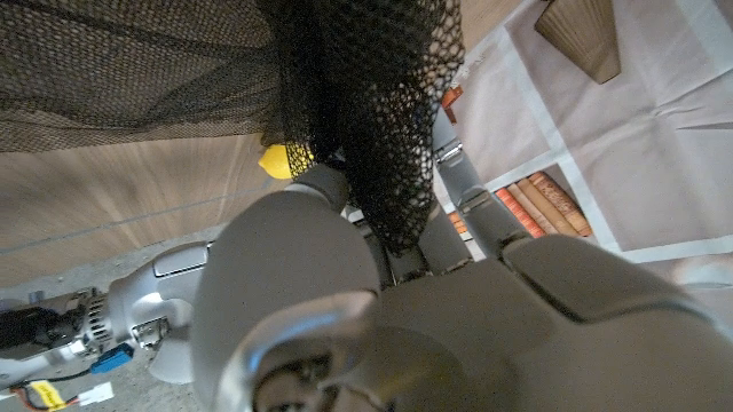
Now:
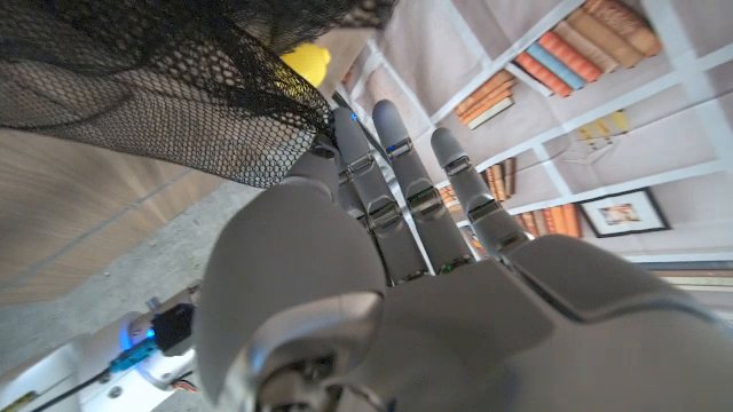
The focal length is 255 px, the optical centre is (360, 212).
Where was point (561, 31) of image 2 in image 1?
[513, 191]
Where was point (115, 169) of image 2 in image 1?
[91, 192]
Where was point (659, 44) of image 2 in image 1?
[589, 227]
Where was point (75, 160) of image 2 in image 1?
[54, 180]
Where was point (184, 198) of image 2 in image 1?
[163, 231]
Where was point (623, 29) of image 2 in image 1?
[560, 206]
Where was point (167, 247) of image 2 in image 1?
[129, 271]
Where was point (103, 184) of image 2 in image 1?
[78, 203]
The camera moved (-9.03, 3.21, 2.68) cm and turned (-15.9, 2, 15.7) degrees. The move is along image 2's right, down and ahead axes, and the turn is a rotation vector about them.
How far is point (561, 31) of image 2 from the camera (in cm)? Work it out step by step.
Match in image 1: (513, 191)
Lens distortion: small, but non-square pixels can throw off triangulation
Depth by eye ~ 38.4 cm
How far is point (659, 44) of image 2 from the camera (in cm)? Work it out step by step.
Match in image 1: (589, 227)
Lens distortion: small, but non-square pixels can throw off triangulation
Depth by eye ~ 33.2 cm
